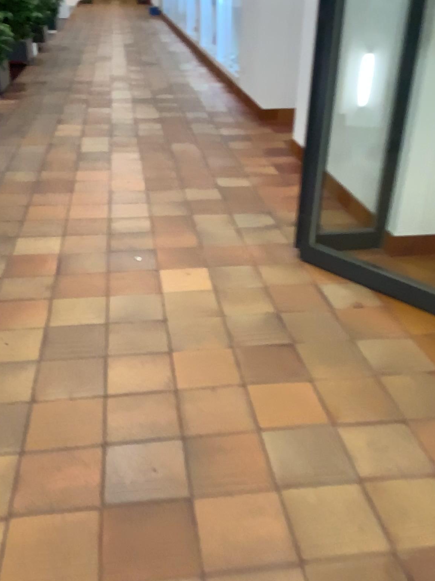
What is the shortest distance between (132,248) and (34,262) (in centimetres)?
52

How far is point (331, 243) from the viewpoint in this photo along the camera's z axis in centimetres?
314

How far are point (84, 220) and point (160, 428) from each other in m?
1.94

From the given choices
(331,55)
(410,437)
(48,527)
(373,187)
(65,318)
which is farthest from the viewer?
(373,187)

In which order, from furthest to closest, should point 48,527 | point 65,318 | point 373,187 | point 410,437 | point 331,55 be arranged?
point 373,187
point 331,55
point 65,318
point 410,437
point 48,527

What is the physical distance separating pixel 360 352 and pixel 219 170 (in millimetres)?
2475

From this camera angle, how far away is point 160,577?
1.46m

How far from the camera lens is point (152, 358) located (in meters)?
2.31

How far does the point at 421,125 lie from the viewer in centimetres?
288

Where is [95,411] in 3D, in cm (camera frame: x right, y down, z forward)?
(-42, 42, 202)

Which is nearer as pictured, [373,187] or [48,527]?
[48,527]

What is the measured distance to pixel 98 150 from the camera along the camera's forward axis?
487 centimetres

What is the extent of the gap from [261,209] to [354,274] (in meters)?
1.08

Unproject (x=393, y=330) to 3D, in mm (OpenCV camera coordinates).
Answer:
(746, 169, 2513)

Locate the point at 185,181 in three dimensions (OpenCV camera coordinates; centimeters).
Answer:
(-23, -78, 424)

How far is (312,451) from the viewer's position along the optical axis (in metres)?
1.87

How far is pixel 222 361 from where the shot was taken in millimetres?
2302

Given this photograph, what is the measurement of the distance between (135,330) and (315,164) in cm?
120

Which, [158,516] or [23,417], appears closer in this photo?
[158,516]

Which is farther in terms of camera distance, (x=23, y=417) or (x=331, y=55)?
(x=331, y=55)

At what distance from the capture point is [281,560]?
152cm

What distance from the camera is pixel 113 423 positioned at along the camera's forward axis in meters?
1.98

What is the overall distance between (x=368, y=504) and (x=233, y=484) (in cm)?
39
